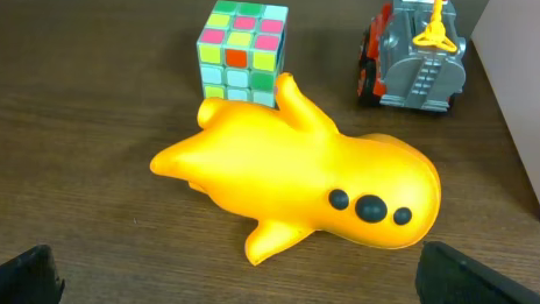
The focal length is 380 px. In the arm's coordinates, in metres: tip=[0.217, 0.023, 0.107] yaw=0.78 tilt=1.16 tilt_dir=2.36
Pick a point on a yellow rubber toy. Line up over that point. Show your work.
Yellow rubber toy: pixel (308, 179)
Where the gripper would land: below the picture
Error right in the picture ≈ 0.032 m
Error up in the picture ≈ 0.065 m
Picture right, in the arm's axes = (cos(yaw), sin(yaw)) = (cos(0.78), sin(0.78)) = (0.711, 0.703)
Picture up, in the arm's axes = (-sin(yaw), cos(yaw)) = (-0.703, 0.711)
Move = error right · picture right + error up · picture up = 0.032 · (0.711, 0.703) + 0.065 · (-0.703, 0.711) = (-0.023, 0.069) m
Goal = tip + move = (0.217, 0.023) + (-0.023, 0.069) = (0.194, 0.092) m
Distance to move = √((-0.023)² + 0.069²) = 0.073 m
Lined up already (within 0.02 m)? 0.073 ≥ 0.02, so no
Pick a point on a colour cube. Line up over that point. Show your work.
Colour cube: pixel (242, 37)
Where the gripper would land: below the picture
Error right in the picture ≈ -0.001 m
Error up in the picture ≈ 0.180 m
Picture right, in the arm's axes = (cos(yaw), sin(yaw)) = (cos(0.78), sin(0.78)) = (0.711, 0.703)
Picture up, in the arm's axes = (-sin(yaw), cos(yaw)) = (-0.703, 0.711)
Move = error right · picture right + error up · picture up = -0.001 · (0.711, 0.703) + 0.180 · (-0.703, 0.711) = (-0.127, 0.127) m
Goal = tip + move = (0.217, 0.023) + (-0.127, 0.127) = (0.090, 0.150) m
Distance to move = √((-0.127)² + 0.127²) = 0.180 m
Lined up already (within 0.02 m)? 0.180 ≥ 0.02, so no
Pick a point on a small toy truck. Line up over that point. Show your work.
Small toy truck: pixel (412, 48)
Where the gripper would land: below the picture
Error right in the picture ≈ 0.102 m
Error up in the picture ≈ 0.149 m
Picture right, in the arm's axes = (cos(yaw), sin(yaw)) = (cos(0.78), sin(0.78)) = (0.711, 0.703)
Picture up, in the arm's axes = (-sin(yaw), cos(yaw)) = (-0.703, 0.711)
Move = error right · picture right + error up · picture up = 0.102 · (0.711, 0.703) + 0.149 · (-0.703, 0.711) = (-0.032, 0.178) m
Goal = tip + move = (0.217, 0.023) + (-0.032, 0.178) = (0.185, 0.201) m
Distance to move = √((-0.032)² + 0.178²) = 0.181 m
Lined up already (within 0.02 m)? 0.181 ≥ 0.02, so no
